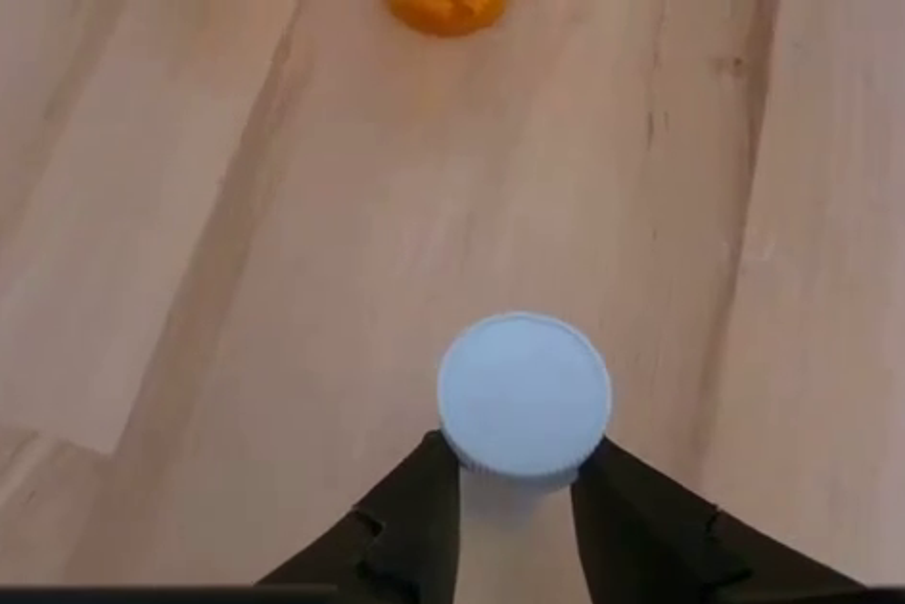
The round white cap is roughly 2.5 cm across.
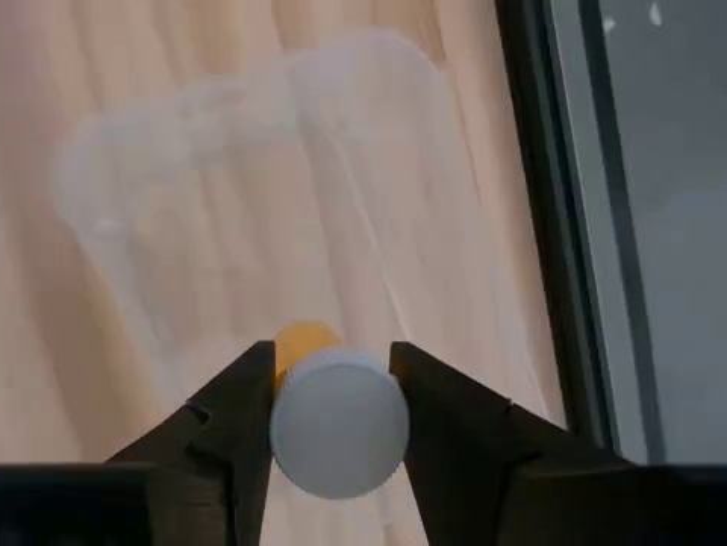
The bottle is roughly 2.4 cm across.
